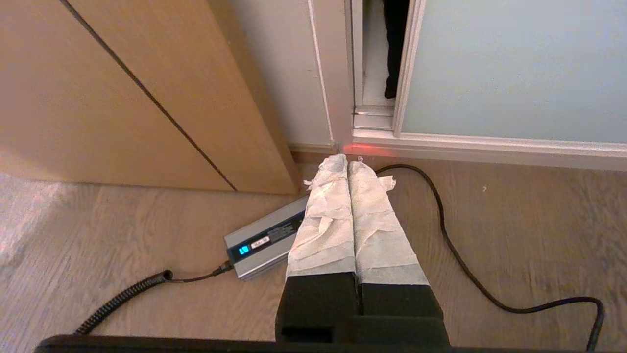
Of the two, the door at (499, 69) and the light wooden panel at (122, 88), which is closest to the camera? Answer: The light wooden panel is closer to the camera.
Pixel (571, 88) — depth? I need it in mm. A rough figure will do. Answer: Maybe 567 millimetres.
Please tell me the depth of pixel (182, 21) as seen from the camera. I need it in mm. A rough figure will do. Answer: I'd say 351 millimetres.
